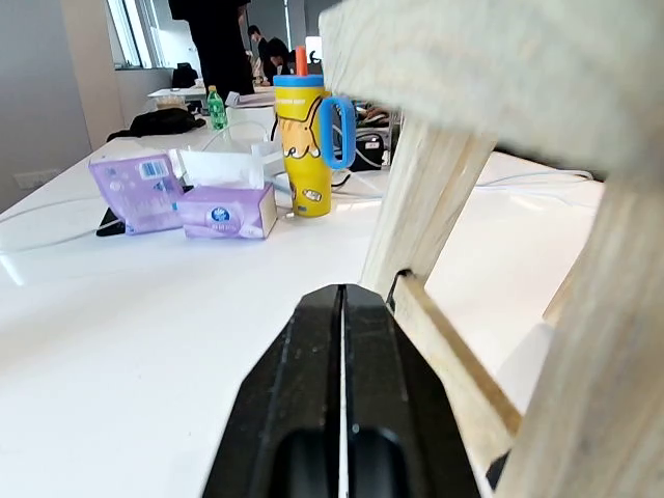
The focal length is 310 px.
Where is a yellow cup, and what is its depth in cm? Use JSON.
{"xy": [301, 93], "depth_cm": 43.1}
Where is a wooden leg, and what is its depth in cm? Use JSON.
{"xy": [439, 163], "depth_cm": 13.8}
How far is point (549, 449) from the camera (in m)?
0.072
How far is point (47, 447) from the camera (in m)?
0.205
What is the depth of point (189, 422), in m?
0.221
